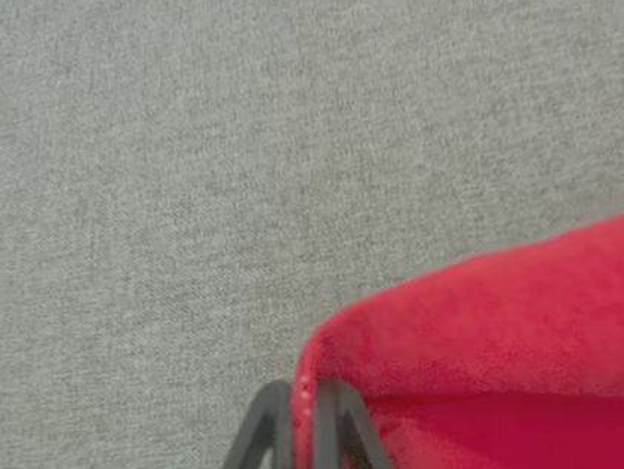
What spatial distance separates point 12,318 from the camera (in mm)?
172

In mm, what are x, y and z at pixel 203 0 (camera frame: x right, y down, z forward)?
(-31, -65, 214)

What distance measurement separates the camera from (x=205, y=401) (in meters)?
0.15

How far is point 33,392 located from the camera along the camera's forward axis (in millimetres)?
161

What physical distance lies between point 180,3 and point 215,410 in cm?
12.4

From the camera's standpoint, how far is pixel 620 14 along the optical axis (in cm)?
17.6

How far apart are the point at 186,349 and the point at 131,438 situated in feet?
0.07

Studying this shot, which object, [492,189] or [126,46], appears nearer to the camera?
[492,189]

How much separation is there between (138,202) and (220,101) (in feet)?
0.11

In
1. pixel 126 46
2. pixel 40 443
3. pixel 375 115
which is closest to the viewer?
pixel 40 443

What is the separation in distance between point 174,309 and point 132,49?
8.6 cm

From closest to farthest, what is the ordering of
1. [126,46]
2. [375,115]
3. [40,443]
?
[40,443], [375,115], [126,46]

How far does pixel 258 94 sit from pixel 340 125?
2.5 centimetres

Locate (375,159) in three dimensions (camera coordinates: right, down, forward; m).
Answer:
(0.014, -0.017, 0.170)

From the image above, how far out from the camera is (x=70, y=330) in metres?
0.17

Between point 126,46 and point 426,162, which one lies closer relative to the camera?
point 426,162

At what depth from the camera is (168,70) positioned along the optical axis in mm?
202

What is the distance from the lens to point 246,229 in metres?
0.17

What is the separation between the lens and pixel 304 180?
0.562 feet

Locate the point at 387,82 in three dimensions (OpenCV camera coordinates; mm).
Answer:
(18, -36, 181)

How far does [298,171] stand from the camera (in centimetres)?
17.3

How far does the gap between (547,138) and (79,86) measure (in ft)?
0.41
